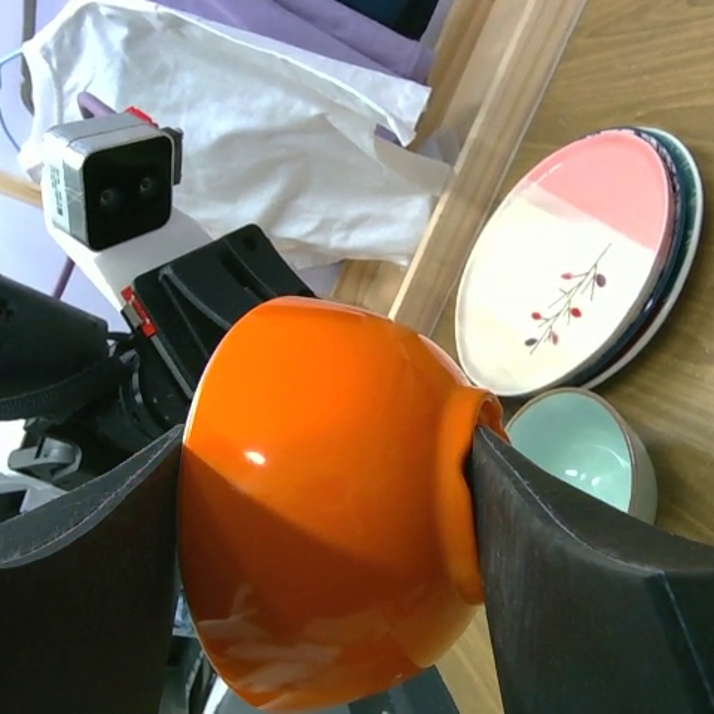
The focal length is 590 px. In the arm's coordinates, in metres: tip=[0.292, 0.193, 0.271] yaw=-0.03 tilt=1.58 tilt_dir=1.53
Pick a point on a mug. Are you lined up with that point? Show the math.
Mug: at (325, 507)
Where the gripper would land if lowered straight down: (332, 437)
Error right in the image ≈ 0.012 m
Error up in the image ≈ -0.027 m
Image right, in the arm's axes = (cos(yaw), sin(yaw)) = (cos(-0.03), sin(-0.03)) = (1.000, -0.030)
Image up, in the arm's axes = (-sin(yaw), cos(yaw)) = (0.030, 1.000)
Move = error right · image right + error up · image up = 0.012 · (1.000, -0.030) + (-0.027) · (0.030, 1.000) = (0.011, -0.027) m
New position = tip + move = (0.292, 0.193) + (0.011, -0.027) = (0.303, 0.166) m
Length of the move = √(0.011² + (-0.027)²) = 0.029 m
Lined up (within 0.02 m)? 0.029 ≥ 0.02, so no
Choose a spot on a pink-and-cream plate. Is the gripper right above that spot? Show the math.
Pink-and-cream plate: at (576, 284)
Where the gripper would land if lowered straight down: (332, 437)
Error right in the image ≈ -0.045 m (as if seen from straight overhead; perspective puts the point's pixel right of the landing spot)
Error up in the image ≈ 0.222 m
Image right, in the arm's axes = (cos(yaw), sin(yaw)) = (cos(-0.03), sin(-0.03)) = (1.000, -0.030)
Image up, in the arm's axes = (-sin(yaw), cos(yaw)) = (0.030, 1.000)
Move = error right · image right + error up · image up = -0.045 · (1.000, -0.030) + 0.222 · (0.030, 1.000) = (-0.038, 0.223) m
New position = tip + move = (0.292, 0.193) + (-0.038, 0.223) = (0.254, 0.416) m
Length of the move = √((-0.038)² + 0.223²) = 0.226 m
Lined up (within 0.02 m)? 0.226 ≥ 0.02, so no
